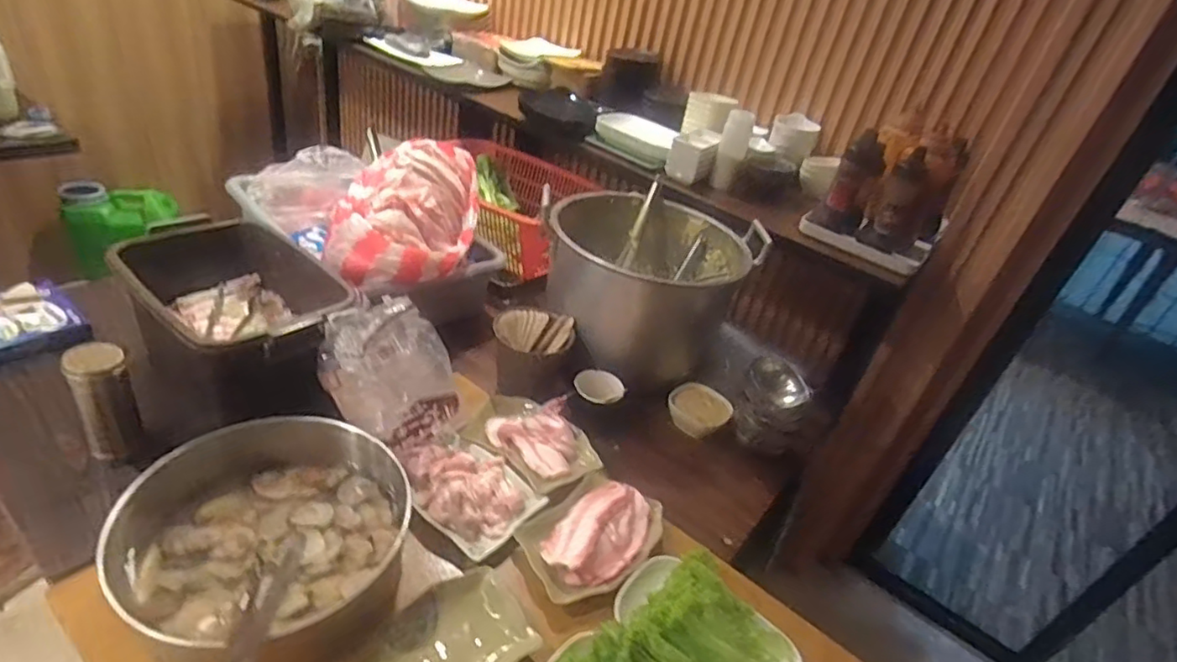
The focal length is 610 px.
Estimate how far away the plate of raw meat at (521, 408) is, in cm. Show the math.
Edge pixels: (488, 399), (591, 473)
Actual size ~ 20.5 cm
Size in pixels = sqrt((591 - 488)**2 + (473 - 399)**2) = 127 px
Distance from the camera = focal length * actual size / size in pixels = 610 * 20.5 / 127 = 98.5 cm
